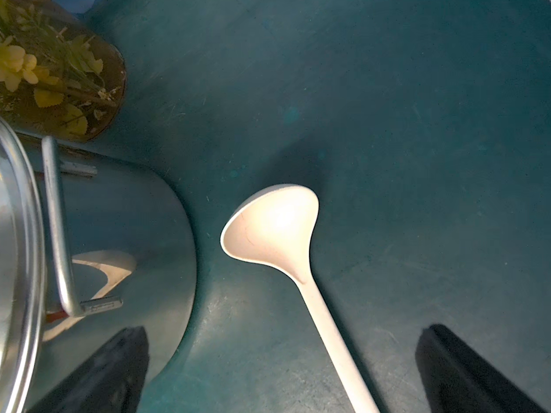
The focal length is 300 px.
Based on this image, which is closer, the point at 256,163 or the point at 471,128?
the point at 471,128

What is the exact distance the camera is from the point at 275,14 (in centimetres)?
33.3

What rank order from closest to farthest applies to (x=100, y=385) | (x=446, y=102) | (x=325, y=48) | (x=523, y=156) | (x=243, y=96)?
1. (x=100, y=385)
2. (x=523, y=156)
3. (x=446, y=102)
4. (x=325, y=48)
5. (x=243, y=96)

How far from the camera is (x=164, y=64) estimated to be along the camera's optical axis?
382 millimetres

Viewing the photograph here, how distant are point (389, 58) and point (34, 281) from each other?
1.084ft

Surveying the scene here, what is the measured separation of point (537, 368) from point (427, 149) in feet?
0.573

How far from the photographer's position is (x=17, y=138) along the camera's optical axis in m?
0.202

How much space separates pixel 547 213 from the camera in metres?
0.234

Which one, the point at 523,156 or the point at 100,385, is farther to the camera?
the point at 523,156

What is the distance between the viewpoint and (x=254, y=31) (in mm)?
340

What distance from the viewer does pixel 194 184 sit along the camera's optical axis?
0.346 meters

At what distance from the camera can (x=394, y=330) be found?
0.263m

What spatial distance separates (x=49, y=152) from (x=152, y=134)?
19.9cm

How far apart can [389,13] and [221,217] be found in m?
0.265

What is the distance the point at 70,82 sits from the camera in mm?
343

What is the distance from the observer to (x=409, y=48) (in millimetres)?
279

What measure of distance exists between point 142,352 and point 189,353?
251mm

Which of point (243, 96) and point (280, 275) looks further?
point (243, 96)

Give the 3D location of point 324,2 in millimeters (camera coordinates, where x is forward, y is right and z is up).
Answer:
(314, 54, 212)

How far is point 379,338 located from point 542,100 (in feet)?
0.762

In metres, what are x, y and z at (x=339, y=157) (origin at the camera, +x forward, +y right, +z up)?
(0.293, 0.064, 0.047)

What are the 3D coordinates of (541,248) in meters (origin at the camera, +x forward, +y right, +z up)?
(0.233, 0.208, -0.030)

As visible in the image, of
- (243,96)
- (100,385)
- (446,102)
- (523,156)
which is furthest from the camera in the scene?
(243,96)
